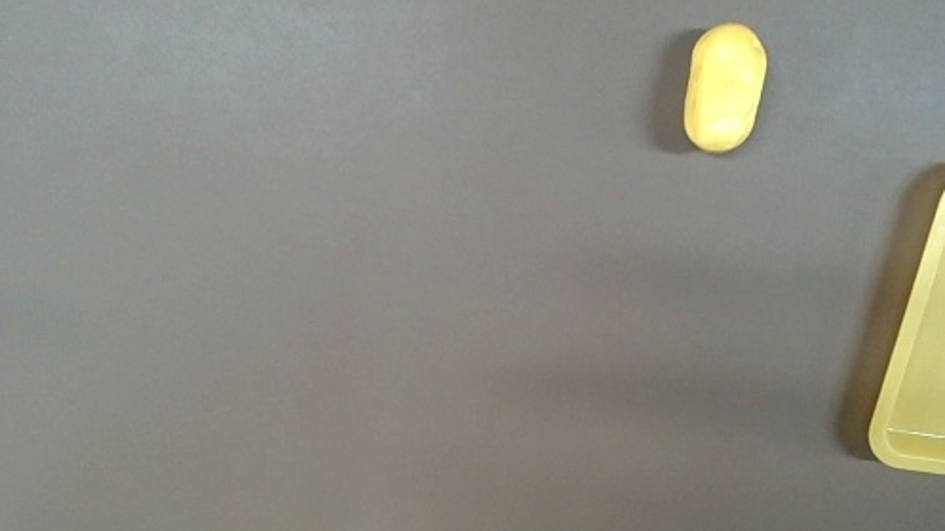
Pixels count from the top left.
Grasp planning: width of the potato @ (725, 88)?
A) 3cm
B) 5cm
B)
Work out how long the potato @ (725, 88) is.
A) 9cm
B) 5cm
A)
